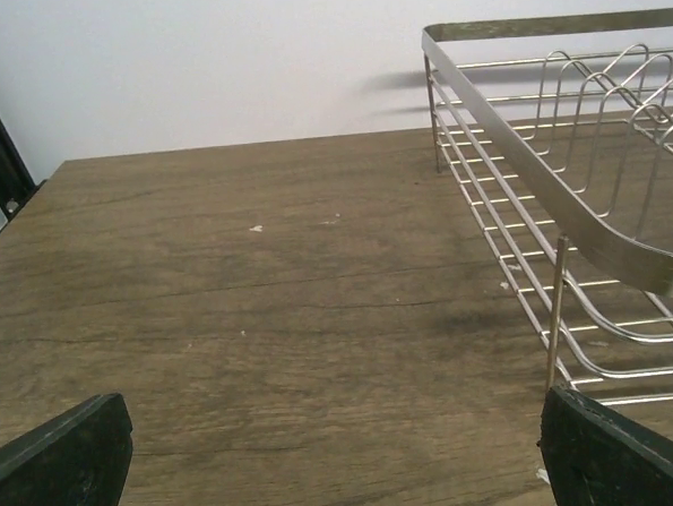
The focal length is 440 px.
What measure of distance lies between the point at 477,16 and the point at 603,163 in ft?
0.579

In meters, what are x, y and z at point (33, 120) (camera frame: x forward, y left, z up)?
(0.435, 0.302, 0.132)

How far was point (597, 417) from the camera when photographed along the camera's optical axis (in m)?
0.077

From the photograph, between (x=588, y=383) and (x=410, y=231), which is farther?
(x=410, y=231)

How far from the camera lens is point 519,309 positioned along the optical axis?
259 mm

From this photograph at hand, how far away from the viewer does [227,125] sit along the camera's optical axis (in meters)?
0.456

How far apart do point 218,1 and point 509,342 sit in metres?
0.364

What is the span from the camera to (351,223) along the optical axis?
0.340m

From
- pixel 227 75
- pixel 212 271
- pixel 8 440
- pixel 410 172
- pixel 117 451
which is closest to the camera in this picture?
pixel 117 451

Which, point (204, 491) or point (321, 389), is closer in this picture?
point (204, 491)

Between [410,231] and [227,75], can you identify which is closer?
[410,231]

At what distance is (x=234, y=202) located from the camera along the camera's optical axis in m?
0.374

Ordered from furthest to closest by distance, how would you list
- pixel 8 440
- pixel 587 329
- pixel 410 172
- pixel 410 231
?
1. pixel 410 172
2. pixel 410 231
3. pixel 587 329
4. pixel 8 440

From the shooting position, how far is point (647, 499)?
0.209 feet

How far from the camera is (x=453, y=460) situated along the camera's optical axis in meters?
0.190

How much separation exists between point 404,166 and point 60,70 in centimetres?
33.3

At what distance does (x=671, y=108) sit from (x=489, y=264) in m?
0.350

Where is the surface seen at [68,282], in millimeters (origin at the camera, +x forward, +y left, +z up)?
(301, 185, -20)

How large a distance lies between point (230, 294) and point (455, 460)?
16.4 centimetres

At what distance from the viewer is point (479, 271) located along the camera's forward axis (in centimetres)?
28.8

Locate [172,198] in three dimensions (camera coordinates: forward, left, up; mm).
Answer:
(386, 143, 47)

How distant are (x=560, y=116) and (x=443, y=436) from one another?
39.3cm

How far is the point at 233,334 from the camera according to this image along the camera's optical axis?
0.837ft
